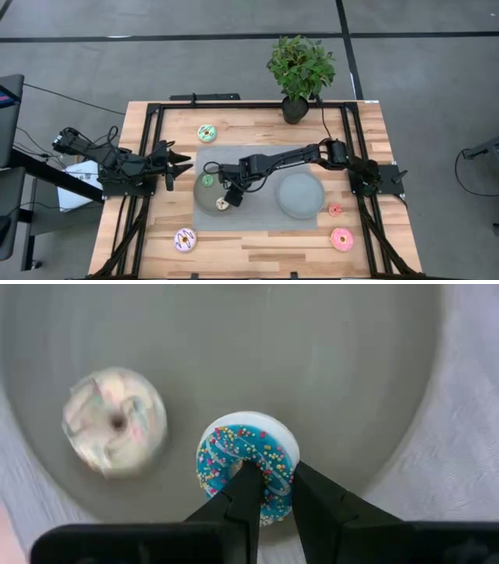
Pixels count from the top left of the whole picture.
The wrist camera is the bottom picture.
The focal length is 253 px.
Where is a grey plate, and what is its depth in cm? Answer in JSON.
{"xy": [374, 377], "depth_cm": 11.6}
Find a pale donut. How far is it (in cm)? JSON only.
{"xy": [115, 422], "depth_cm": 12.4}
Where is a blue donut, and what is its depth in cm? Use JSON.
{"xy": [274, 464], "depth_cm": 9.1}
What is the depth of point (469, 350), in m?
0.117
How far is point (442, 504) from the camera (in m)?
0.121
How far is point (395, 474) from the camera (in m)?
0.124
